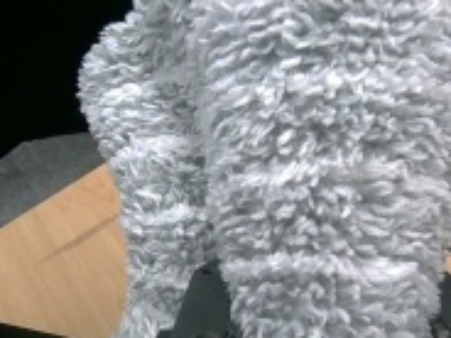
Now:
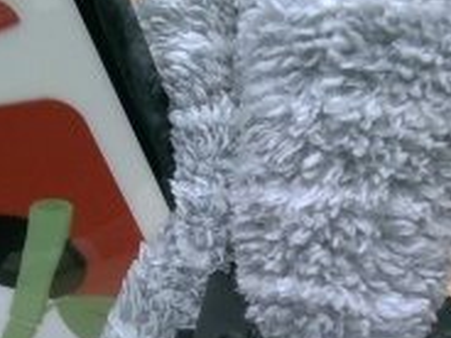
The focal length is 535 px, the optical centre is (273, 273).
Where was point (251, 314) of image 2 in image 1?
moved
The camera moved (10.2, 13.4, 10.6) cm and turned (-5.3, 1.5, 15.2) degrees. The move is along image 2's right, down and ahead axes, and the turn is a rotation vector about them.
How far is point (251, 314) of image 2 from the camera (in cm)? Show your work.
Match in image 1: it moved, so can't triangulate
Depth ≈ 8.0 cm
